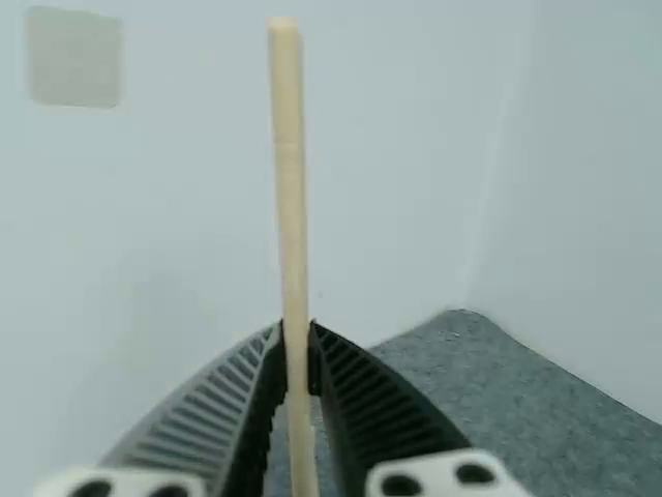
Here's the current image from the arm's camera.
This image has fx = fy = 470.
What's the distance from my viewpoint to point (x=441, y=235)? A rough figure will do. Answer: 64 cm.
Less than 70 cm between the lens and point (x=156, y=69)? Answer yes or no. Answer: Yes.
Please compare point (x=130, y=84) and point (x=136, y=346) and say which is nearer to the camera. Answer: Point (x=130, y=84).
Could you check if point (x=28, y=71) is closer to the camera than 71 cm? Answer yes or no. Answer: Yes.
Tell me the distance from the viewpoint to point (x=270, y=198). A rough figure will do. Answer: 44 cm.
